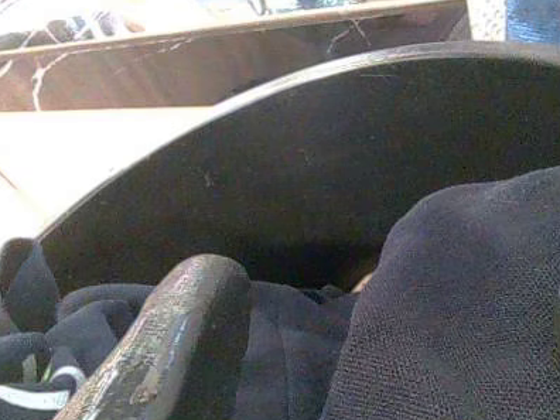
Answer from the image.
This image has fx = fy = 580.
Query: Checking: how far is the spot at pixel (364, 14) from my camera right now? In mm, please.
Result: roughly 502 mm
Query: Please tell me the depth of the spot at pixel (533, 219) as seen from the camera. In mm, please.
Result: roughly 128 mm
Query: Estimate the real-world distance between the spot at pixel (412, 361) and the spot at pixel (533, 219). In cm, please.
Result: roughly 4.4 cm
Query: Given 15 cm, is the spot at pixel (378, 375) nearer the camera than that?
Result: yes
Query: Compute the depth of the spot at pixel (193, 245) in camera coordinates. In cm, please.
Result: roughly 30.2 cm
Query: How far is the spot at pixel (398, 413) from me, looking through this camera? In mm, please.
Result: roughly 109 mm
